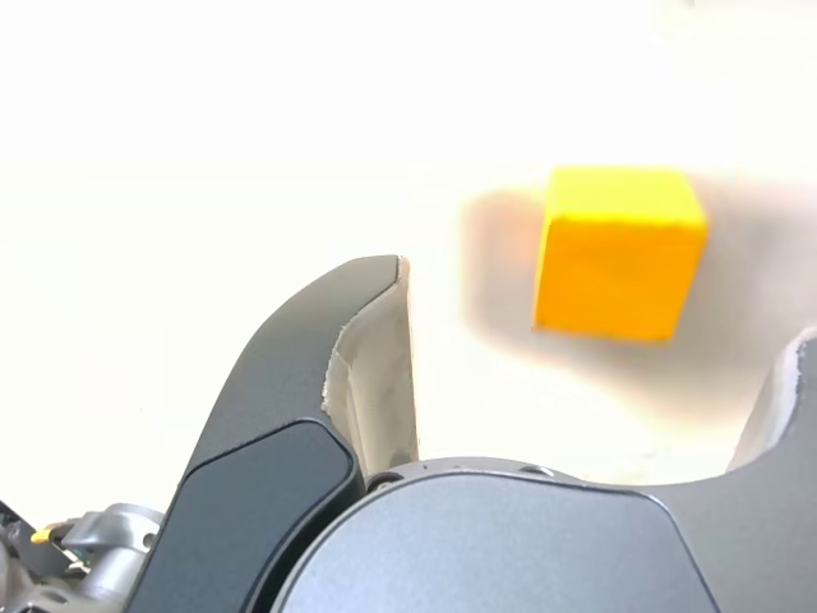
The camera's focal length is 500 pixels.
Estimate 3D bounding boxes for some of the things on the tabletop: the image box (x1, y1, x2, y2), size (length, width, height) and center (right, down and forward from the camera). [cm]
yellow cube: [535, 166, 707, 341]; [4.1, 3.9, 4.3]; [6.3, -2.0, 15.7] cm

